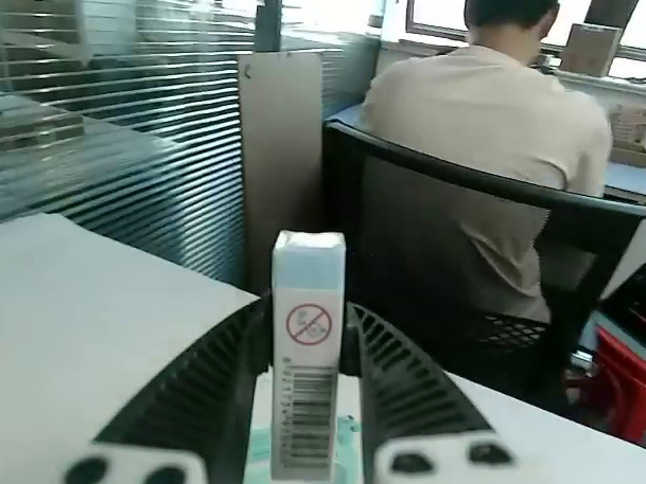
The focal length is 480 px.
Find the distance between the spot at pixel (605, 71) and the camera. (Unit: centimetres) Estimated at 168.8cm.
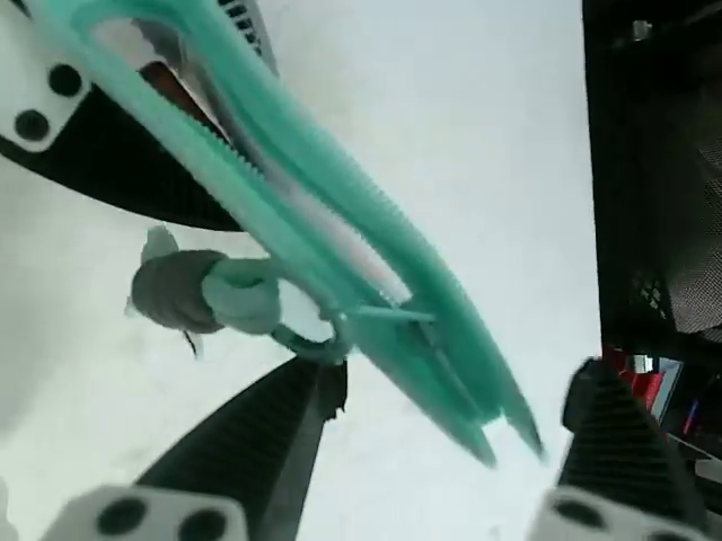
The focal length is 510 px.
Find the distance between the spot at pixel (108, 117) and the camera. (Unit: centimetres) Estimated at 11.2cm.
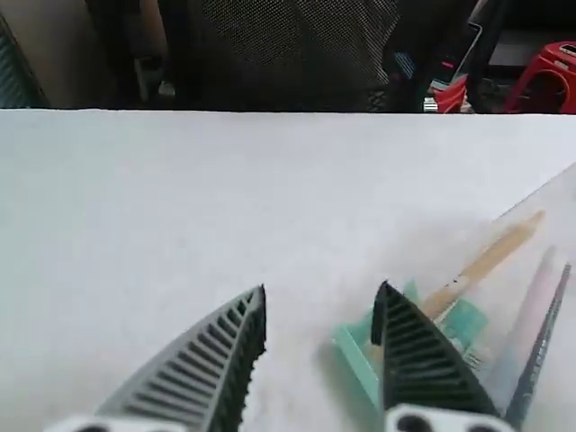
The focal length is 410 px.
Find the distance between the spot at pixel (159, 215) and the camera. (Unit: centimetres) Estimated at 32.5cm.
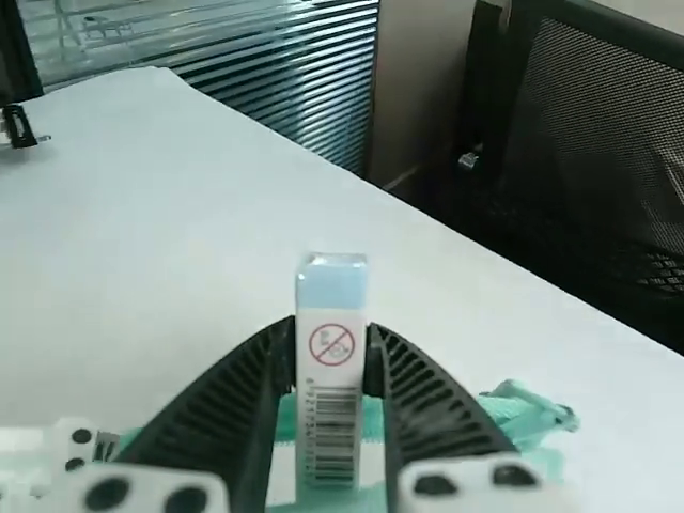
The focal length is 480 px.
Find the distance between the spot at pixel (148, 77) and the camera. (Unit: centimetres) Estimated at 66.9cm.
